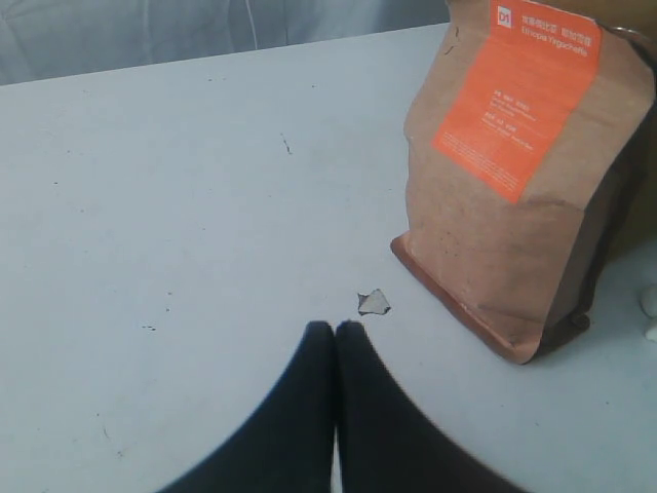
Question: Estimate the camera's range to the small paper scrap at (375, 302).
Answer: approx. 12.7 in

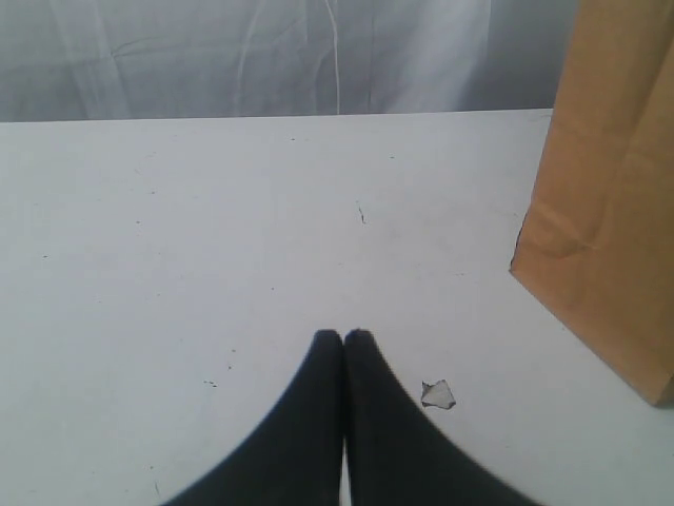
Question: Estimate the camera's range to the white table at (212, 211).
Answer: approx. 19.6 in

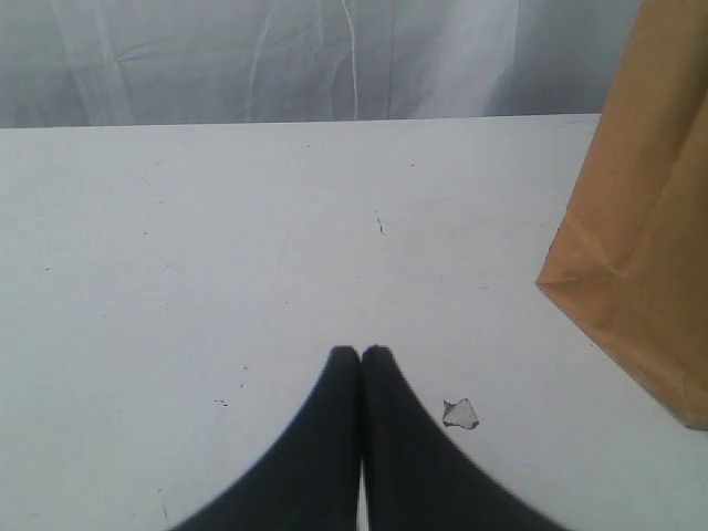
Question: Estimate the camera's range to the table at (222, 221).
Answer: approx. 19.7 in

